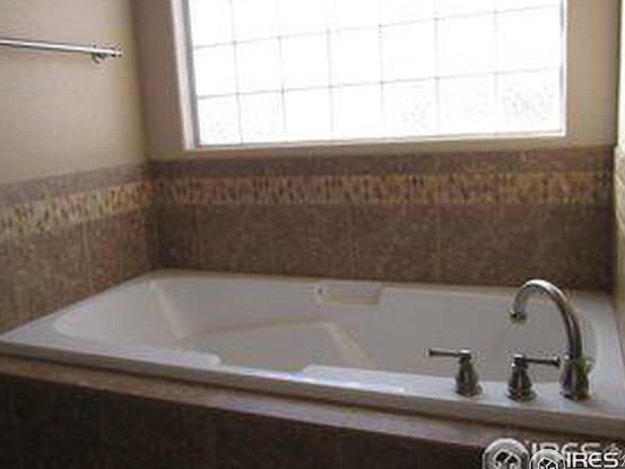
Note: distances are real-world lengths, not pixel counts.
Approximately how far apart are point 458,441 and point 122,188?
6.05 feet

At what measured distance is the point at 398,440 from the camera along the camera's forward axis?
4.51ft

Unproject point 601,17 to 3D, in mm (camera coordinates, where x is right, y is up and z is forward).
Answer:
(934, 701, 2046)

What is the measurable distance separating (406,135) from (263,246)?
750mm

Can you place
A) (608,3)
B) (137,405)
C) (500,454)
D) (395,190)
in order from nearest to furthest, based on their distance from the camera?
(500,454), (137,405), (608,3), (395,190)

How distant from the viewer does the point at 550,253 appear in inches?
88.9

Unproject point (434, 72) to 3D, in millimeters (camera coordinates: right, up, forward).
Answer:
(459, 608, 2383)

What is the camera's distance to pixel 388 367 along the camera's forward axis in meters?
2.36

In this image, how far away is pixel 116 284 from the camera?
8.65ft

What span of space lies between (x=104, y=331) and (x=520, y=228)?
1.56 meters

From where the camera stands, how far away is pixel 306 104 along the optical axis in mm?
2611

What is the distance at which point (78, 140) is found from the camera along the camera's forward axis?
2426mm

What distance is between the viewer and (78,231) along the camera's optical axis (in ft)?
8.02

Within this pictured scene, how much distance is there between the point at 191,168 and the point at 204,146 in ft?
0.41

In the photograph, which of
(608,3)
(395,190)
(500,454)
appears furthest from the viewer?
(395,190)

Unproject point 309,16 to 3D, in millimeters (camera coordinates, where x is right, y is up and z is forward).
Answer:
(-14, 876, 2533)

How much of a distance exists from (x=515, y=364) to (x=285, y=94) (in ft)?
5.20

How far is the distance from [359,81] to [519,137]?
66cm

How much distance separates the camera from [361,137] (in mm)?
2536

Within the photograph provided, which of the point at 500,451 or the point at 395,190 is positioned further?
the point at 395,190

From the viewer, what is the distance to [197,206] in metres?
2.77

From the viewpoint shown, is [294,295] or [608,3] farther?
[294,295]

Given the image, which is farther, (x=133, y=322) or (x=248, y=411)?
(x=133, y=322)
